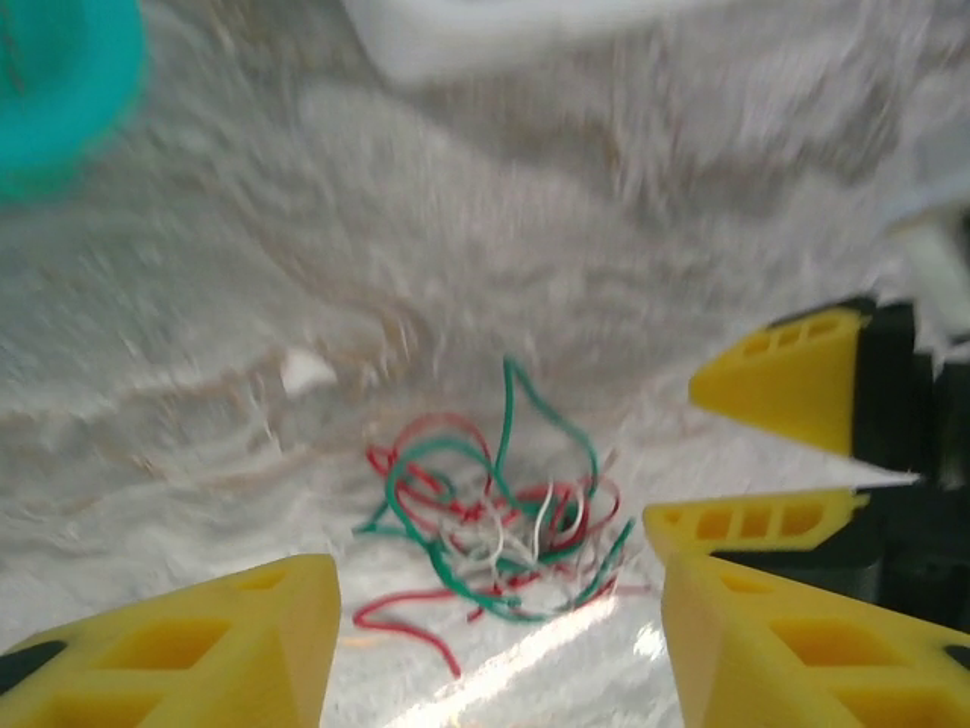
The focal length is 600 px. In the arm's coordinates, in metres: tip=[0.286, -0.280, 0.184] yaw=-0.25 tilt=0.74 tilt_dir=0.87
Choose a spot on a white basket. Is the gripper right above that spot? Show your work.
White basket: pixel (419, 41)
Going straight down, the gripper lands at: (355, 526)
Error right in the picture ≈ 0.007 m
Error up in the picture ≈ 0.179 m
Picture right, in the arm's axes = (cos(yaw), sin(yaw)) = (cos(-0.25), sin(-0.25)) = (0.969, -0.247)
Picture up, in the arm's axes = (-sin(yaw), cos(yaw)) = (0.247, 0.969)
Move = error right · picture right + error up · picture up = 0.007 · (0.969, -0.247) + 0.179 · (0.247, 0.969) = (0.051, 0.172) m
Goal = tip + move = (0.286, -0.280) + (0.051, 0.172) = (0.337, -0.108) m
Distance to move = √(0.051² + 0.172²) = 0.179 m
Lined up (within 0.02 m)? 0.179 ≥ 0.02, so no
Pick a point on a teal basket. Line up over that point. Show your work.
Teal basket: pixel (71, 53)
Going straight down, the gripper lands at: (355, 526)
Error right in the picture ≈ -0.087 m
Error up in the picture ≈ 0.117 m
Picture right, in the arm's axes = (cos(yaw), sin(yaw)) = (cos(-0.25), sin(-0.25)) = (0.969, -0.247)
Picture up, in the arm's axes = (-sin(yaw), cos(yaw)) = (0.247, 0.969)
Move = error right · picture right + error up · picture up = -0.087 · (0.969, -0.247) + 0.117 · (0.247, 0.969) = (-0.055, 0.135) m
Goal = tip + move = (0.286, -0.280) + (-0.055, 0.135) = (0.231, -0.145) m
Distance to move = √((-0.055)² + 0.135²) = 0.146 m
Already lined up (within 0.02 m)? 0.146 ≥ 0.02, so no
